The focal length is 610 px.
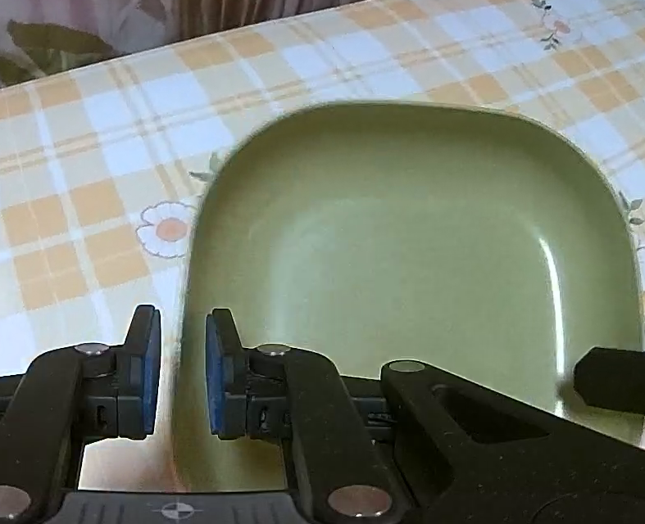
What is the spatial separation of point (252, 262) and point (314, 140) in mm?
44

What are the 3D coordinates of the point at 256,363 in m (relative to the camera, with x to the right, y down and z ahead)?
(-0.012, 0.019, 0.110)

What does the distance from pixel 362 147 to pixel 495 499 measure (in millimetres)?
150

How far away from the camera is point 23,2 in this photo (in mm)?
281

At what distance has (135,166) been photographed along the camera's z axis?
0.777ft

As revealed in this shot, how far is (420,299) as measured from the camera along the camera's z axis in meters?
0.199

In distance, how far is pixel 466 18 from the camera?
0.339 metres

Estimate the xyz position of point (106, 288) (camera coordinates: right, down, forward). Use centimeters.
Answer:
(-7.6, 1.0, 20.6)

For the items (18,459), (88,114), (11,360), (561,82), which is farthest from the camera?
(561,82)

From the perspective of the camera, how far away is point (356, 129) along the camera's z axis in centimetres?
19.7

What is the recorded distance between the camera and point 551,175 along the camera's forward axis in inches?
8.05

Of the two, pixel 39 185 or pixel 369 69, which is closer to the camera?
pixel 39 185

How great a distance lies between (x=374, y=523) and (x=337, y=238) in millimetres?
142

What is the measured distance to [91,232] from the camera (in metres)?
0.216

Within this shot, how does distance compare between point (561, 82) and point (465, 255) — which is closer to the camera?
point (465, 255)

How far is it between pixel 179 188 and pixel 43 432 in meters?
0.173

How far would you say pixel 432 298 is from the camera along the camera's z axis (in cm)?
20.0
